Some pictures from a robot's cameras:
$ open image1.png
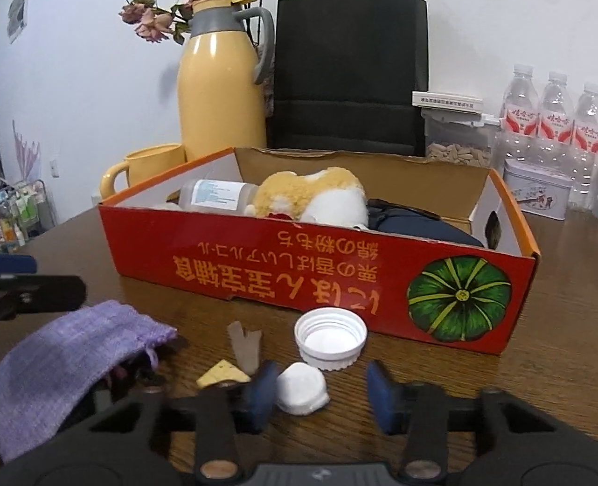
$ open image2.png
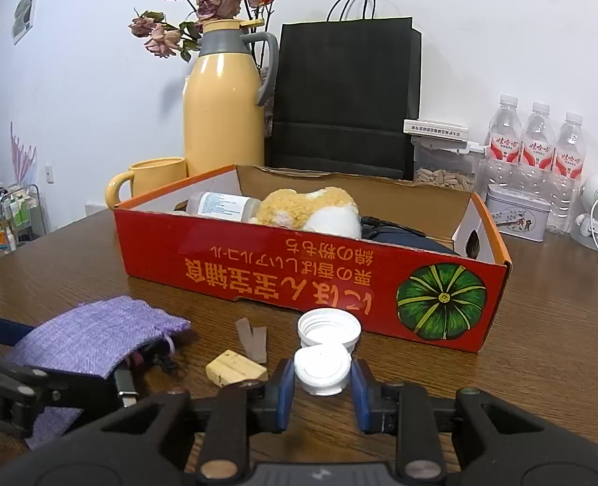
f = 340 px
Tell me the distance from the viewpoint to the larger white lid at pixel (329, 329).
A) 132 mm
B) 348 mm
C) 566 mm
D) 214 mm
D
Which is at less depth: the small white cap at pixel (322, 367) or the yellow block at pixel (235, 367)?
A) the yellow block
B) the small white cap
B
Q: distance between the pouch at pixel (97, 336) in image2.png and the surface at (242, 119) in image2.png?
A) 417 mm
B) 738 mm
A
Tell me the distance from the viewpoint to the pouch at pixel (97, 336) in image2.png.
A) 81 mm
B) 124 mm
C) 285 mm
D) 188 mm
D
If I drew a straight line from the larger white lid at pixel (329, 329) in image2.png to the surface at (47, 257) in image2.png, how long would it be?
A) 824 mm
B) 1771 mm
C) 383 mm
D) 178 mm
C
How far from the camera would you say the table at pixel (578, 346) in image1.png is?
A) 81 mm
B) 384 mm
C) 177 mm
C
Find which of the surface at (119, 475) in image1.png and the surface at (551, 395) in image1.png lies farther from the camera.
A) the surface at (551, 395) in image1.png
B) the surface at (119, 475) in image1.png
A
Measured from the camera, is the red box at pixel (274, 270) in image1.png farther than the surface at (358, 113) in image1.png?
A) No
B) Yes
A
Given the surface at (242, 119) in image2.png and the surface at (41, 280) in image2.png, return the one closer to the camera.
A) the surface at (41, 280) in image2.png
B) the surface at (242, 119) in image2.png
A
